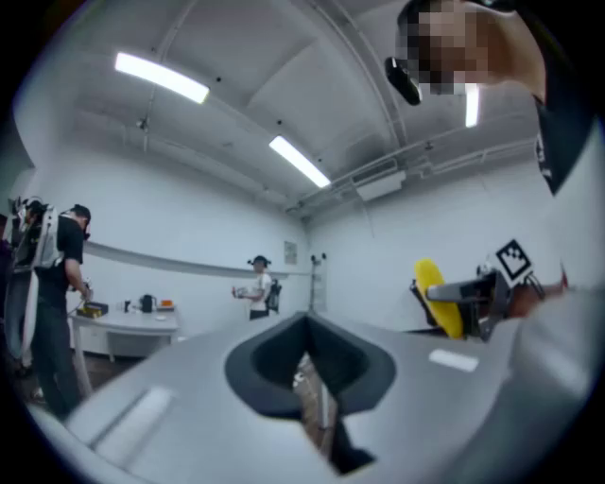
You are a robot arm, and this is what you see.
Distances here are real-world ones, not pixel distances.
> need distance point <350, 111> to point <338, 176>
About 1.51 metres
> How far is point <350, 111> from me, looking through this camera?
About 1.70 metres
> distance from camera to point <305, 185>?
About 3.25 metres
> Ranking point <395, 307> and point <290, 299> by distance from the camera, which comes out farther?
Point <290, 299>
